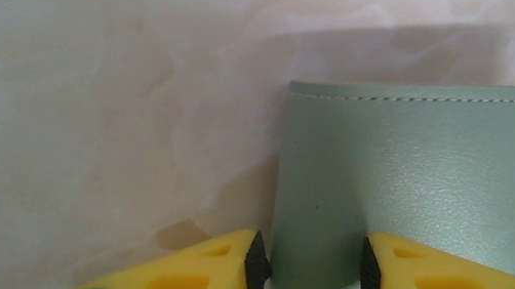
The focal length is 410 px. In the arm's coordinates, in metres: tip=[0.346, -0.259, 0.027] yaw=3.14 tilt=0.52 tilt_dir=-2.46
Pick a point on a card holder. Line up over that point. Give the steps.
Card holder: at (419, 172)
Going straight down, the gripper lands at: (312, 251)
Gap right in the image ~ 0.023 m
Gap up in the image ~ 0.019 m
Image right, in the arm's axes = (cos(yaw), sin(yaw)) = (cos(3.14), sin(3.14)) = (-1.000, 0.002)
Image up, in the arm's axes = (-sin(yaw), cos(yaw)) = (-0.002, -1.000)
Move = gap right * image right + gap up * image up = 0.023 * (-1.000, 0.002) + 0.019 * (-0.002, -1.000) = (-0.023, -0.019) m
Goal = tip + move = (0.346, -0.259) + (-0.023, -0.019) = (0.323, -0.278) m
Distance to move = sqrt((-0.023)**2 + (-0.019)**2) = 0.030 m
Lined up already (within 0.02 m)? 0.030 >= 0.02, so no
